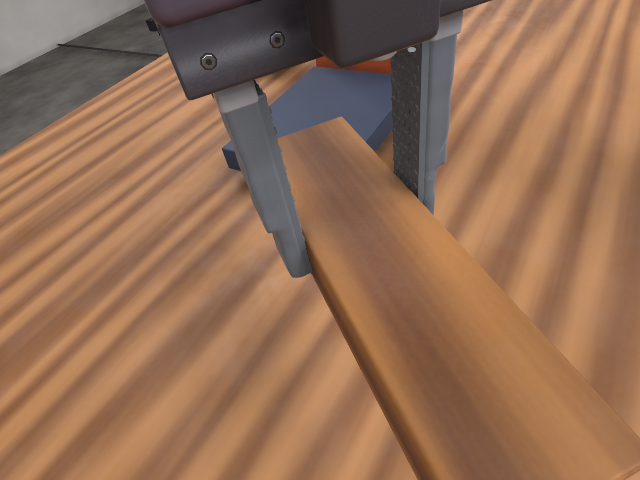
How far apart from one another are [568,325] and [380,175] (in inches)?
8.47

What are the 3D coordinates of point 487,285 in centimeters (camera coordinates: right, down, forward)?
(6.6, 1.8, 16.1)

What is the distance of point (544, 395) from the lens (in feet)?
0.43

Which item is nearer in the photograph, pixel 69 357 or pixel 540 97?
pixel 69 357

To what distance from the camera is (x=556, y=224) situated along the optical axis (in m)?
0.39

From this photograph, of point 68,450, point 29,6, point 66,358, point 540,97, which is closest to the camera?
point 68,450

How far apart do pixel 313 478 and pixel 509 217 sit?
294 mm

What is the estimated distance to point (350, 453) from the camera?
278 millimetres

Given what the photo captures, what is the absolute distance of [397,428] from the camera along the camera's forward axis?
0.485 feet

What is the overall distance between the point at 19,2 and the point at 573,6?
13.651 feet

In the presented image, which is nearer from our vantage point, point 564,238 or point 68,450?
point 68,450

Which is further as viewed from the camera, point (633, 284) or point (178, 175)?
point (178, 175)

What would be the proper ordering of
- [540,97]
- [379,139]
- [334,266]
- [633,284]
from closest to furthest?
[334,266]
[633,284]
[379,139]
[540,97]

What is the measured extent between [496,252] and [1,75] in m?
4.27

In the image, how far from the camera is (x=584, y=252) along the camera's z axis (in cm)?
36.1

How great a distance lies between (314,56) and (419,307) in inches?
3.86

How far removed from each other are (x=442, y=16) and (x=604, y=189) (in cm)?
36.9

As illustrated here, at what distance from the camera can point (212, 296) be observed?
39.1 cm

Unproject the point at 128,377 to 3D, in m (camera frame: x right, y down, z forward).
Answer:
(-0.161, 0.116, 0.345)

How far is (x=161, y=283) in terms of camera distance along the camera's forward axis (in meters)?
0.41

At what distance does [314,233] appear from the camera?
194 millimetres

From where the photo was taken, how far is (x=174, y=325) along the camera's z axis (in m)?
0.37

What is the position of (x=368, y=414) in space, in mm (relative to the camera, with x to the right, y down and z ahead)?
(35, 126, 294)
